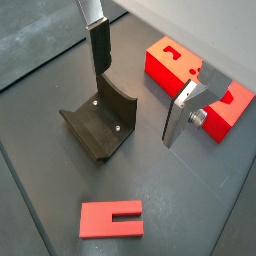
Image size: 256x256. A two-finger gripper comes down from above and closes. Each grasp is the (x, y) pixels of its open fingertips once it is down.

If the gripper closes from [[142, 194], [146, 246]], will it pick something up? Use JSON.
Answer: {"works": false, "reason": "off_balance"}

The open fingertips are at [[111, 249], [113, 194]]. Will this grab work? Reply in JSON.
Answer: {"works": true}

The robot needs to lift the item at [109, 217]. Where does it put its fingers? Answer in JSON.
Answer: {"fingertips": [[112, 195], [112, 248]]}

